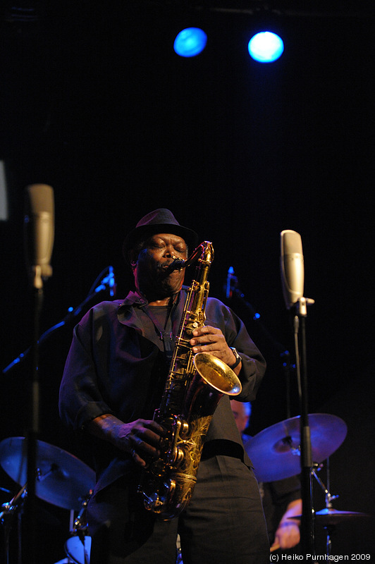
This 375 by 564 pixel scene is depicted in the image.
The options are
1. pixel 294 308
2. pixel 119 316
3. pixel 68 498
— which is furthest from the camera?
pixel 68 498

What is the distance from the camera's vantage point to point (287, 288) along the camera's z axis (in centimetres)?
255

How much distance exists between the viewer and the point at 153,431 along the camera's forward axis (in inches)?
106

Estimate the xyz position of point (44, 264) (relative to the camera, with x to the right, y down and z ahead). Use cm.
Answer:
(-65, -8, 225)

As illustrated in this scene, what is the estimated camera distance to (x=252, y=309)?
5.89 meters

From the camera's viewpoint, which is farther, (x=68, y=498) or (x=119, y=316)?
(x=68, y=498)

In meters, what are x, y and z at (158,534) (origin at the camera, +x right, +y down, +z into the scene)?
(-0.15, 1.34, 2.62)

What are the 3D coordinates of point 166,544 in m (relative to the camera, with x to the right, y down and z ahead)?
(-0.11, 1.39, 2.61)

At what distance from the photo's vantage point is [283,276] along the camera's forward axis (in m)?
2.59

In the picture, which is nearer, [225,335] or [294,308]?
[294,308]

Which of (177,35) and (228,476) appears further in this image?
(177,35)

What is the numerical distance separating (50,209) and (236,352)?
1399 mm

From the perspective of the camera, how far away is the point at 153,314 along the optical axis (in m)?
3.46

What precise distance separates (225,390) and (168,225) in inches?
55.2

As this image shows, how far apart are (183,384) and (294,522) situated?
10.9ft

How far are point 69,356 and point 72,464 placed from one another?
1.71 m

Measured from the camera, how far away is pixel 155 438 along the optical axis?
2646mm

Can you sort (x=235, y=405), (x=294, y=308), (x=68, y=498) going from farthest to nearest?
(x=235, y=405) > (x=68, y=498) > (x=294, y=308)

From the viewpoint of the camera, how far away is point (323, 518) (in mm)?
4289

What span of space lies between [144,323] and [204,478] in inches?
40.6

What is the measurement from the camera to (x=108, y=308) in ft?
10.9

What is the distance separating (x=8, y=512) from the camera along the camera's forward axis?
395 cm

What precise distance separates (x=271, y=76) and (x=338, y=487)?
507 centimetres
